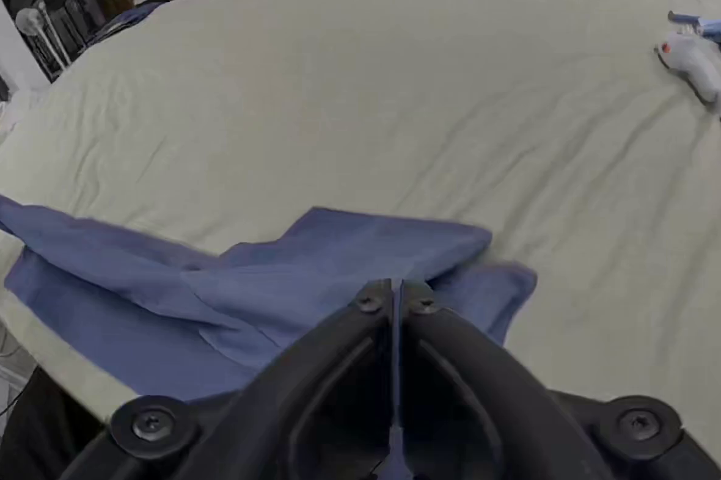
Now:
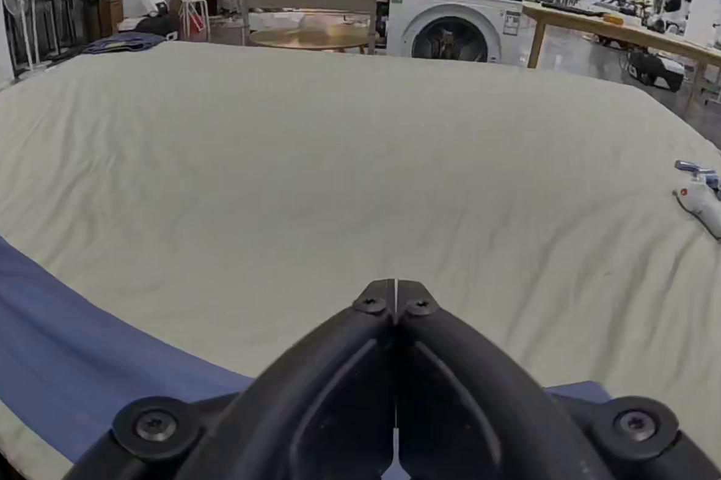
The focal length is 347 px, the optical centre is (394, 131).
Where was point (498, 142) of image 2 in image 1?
[447, 17]
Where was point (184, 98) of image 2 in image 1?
[170, 53]
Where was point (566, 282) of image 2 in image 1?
[475, 160]
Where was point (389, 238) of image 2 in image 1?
[306, 134]
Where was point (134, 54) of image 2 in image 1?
[130, 30]
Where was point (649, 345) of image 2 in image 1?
[568, 239]
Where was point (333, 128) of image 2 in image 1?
[286, 41]
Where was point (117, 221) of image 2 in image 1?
[116, 173]
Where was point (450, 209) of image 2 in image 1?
[370, 96]
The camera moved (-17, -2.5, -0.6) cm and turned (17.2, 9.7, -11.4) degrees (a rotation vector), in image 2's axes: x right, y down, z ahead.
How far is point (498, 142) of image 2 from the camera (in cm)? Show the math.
In image 1: (447, 17)
Lens distortion: small
With the camera's turn undone = (447, 17) rotated by (-17.2, -9.7, 11.4) degrees = (397, 132)
Shift in x = 397 - 498 = -101 px
Pixels from centre = 397 - 394 = 3 px
Depth = (focal length * move right - pixels from centre * move ahead) / shift = (347 * (-17) - 3 * (-0.6)) / (-101) = (-5899 - (-1.8)) / (-101) = -5897.2 / (-101) = 58.4 cm
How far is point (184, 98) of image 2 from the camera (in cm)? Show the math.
In image 1: (170, 53)
Lens distortion: too large to triangulate
Depth ~ 64.2 cm
